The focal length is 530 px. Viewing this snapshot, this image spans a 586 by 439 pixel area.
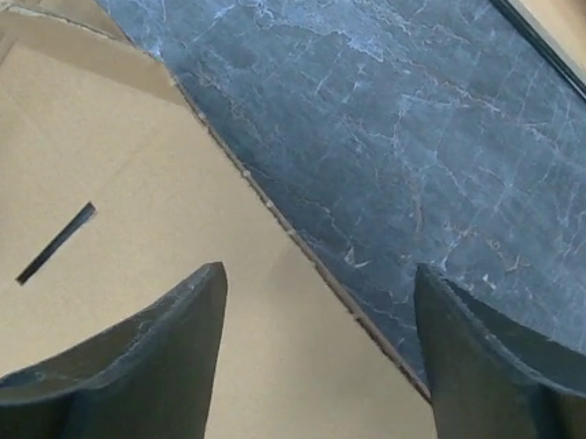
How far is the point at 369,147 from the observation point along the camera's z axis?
0.894ft

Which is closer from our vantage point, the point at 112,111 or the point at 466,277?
the point at 112,111

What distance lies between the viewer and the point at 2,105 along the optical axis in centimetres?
21.0

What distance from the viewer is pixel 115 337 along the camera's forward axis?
9.8cm

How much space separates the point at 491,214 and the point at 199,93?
163 mm

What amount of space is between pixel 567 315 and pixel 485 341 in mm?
213

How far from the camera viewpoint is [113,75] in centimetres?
19.3

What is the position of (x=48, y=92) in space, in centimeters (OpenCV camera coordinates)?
(-9.2, -4.8, 20.4)

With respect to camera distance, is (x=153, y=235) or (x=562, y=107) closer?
(x=153, y=235)

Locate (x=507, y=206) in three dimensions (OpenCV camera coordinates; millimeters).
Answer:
(113, -7, 273)

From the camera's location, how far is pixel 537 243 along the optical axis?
27.3cm

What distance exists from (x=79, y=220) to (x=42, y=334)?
6.3 centimetres

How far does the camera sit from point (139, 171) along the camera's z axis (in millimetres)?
204

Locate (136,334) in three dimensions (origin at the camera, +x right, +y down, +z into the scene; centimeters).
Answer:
(-2.8, 2.1, 9.9)

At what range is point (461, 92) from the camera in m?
0.275

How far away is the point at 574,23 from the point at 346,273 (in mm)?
174

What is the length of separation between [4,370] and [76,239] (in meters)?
0.086

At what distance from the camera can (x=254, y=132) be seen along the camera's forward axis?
27.1 centimetres

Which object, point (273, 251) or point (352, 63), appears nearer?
point (273, 251)

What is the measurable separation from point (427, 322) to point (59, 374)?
97mm

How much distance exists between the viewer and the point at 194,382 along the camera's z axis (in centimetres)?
12.7
